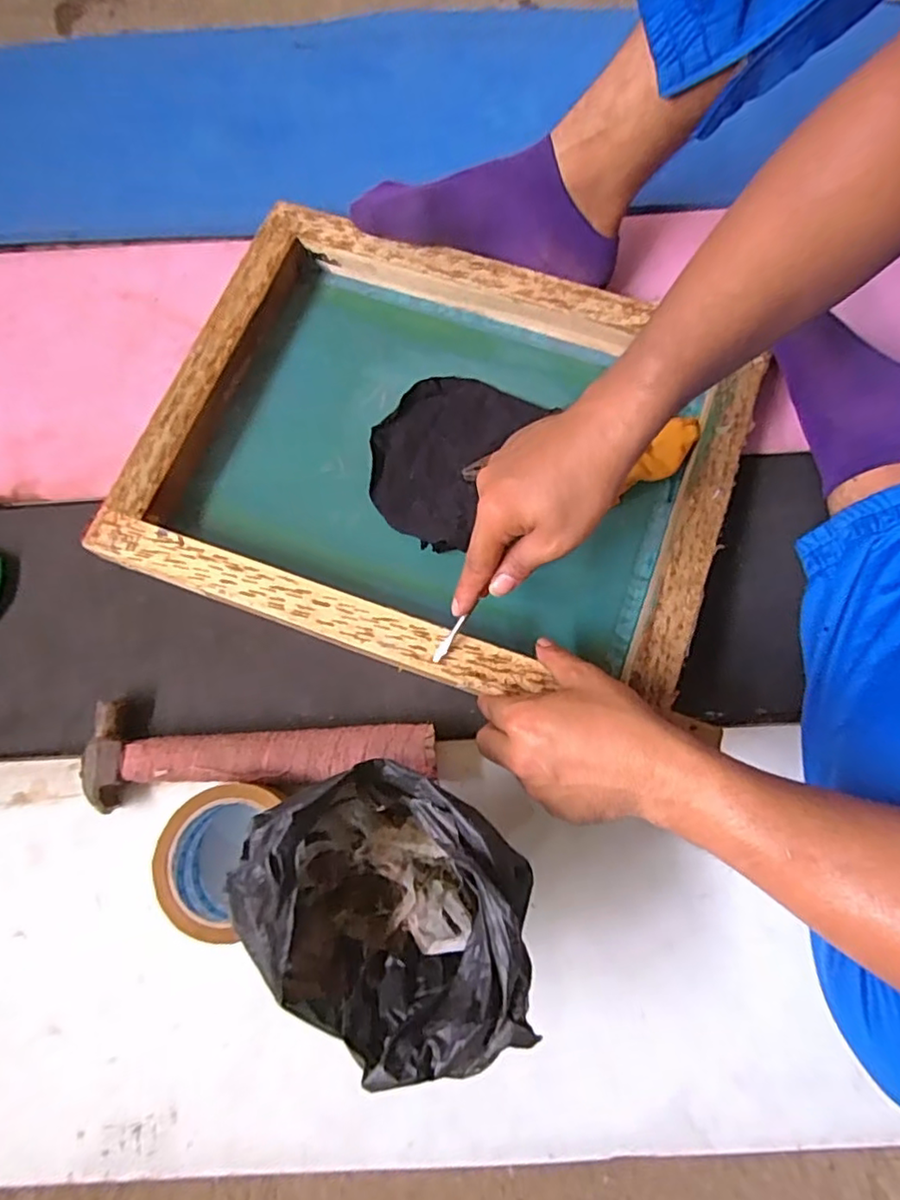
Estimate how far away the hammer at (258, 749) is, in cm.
46.3
